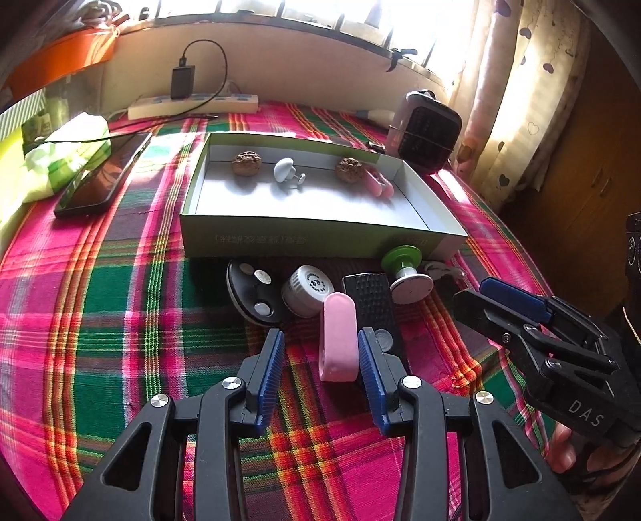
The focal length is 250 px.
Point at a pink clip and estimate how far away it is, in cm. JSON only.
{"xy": [339, 344], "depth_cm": 12.0}
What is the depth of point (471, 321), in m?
0.112
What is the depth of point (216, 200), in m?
0.191
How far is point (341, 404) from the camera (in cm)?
11.9
